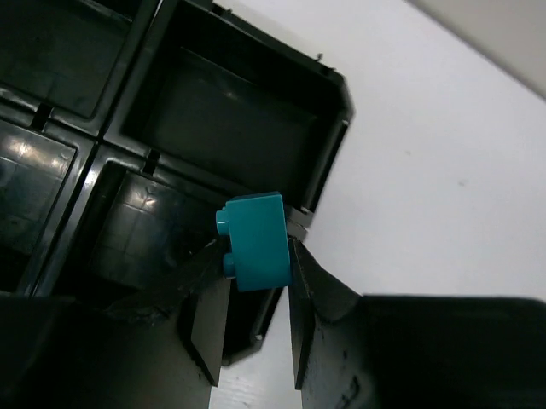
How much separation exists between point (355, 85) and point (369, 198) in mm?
119

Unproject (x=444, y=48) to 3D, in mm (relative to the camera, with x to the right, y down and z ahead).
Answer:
(194, -181, 376)

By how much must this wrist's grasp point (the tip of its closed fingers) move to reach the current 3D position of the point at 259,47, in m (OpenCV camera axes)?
(-0.004, -0.137, 0.100)

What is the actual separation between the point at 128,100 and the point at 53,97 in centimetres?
10.7

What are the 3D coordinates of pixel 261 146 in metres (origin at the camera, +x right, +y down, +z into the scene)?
(-0.011, -0.060, 0.325)

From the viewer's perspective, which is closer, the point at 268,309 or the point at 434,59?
the point at 268,309

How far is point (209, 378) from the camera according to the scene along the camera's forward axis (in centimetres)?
9.2

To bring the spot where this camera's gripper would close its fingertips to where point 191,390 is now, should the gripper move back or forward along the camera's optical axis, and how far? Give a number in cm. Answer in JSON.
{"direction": "back", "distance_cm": 7.6}

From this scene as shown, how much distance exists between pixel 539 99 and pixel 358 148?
262mm

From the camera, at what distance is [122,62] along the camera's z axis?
0.219m

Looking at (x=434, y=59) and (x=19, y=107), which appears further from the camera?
(x=434, y=59)

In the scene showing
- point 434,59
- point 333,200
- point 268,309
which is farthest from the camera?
point 434,59

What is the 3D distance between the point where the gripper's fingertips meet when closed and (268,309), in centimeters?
16.0

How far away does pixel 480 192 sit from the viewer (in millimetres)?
399

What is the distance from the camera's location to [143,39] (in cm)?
22.1

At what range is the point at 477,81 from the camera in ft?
1.279

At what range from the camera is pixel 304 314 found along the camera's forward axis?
0.211 ft

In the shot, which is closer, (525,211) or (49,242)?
(49,242)

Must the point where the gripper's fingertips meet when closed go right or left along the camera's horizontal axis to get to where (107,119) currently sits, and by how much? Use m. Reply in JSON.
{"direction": "left", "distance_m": 0.102}

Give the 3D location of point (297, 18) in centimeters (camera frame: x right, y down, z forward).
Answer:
(2.4, -18.8, 33.0)

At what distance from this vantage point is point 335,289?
0.087 m

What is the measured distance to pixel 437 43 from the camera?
1.225 feet

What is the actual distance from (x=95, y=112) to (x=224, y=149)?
122mm

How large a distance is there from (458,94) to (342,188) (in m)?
0.184

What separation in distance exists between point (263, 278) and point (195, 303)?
0.044m

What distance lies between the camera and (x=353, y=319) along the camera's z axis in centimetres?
3.8

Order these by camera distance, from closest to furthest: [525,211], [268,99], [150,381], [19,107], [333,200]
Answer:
[150,381] < [19,107] < [268,99] < [333,200] < [525,211]
